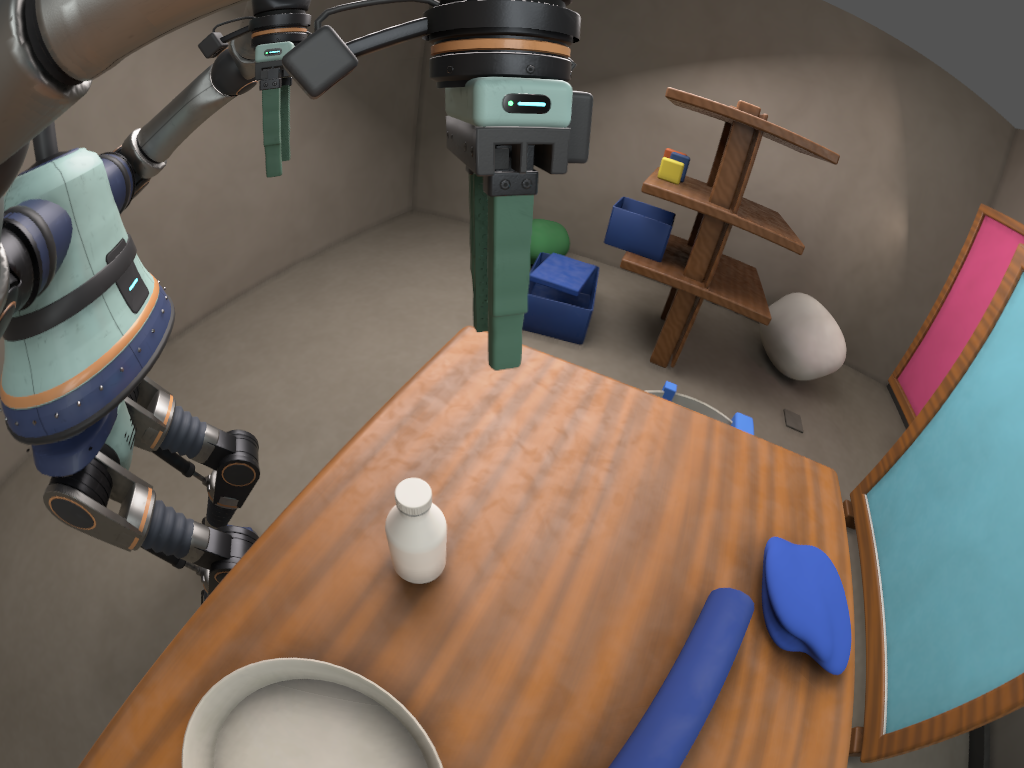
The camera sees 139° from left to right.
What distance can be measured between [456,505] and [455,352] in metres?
0.307

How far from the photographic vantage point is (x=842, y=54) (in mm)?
1483

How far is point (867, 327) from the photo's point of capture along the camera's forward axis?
2405 mm

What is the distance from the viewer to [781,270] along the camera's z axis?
2535 millimetres

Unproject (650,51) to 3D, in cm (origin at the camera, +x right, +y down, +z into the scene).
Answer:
(90.7, -217.8, 205.9)

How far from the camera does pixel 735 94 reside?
200.5 cm

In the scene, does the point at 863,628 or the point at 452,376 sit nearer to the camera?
the point at 452,376

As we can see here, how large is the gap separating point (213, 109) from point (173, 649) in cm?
75.7

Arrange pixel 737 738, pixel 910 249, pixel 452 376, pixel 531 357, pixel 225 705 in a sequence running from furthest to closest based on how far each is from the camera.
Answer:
pixel 910 249 → pixel 531 357 → pixel 452 376 → pixel 737 738 → pixel 225 705

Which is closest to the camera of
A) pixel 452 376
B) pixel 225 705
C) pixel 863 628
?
pixel 225 705

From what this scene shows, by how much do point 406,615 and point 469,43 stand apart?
462 millimetres

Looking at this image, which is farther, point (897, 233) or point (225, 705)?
point (897, 233)

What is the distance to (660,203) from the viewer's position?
2.670m

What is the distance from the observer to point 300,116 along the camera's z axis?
1953mm

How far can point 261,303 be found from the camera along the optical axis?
211.4 cm

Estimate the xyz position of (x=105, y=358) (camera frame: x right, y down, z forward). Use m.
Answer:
(-0.540, -0.034, 0.375)

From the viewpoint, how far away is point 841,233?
2.172 metres

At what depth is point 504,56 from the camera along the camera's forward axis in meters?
0.127

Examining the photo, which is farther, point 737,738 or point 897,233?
point 897,233

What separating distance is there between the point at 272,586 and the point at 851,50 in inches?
138.59

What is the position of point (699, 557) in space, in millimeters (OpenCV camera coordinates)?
(242, 224, 477)

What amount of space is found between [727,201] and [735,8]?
1651mm

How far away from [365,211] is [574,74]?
1.857 metres
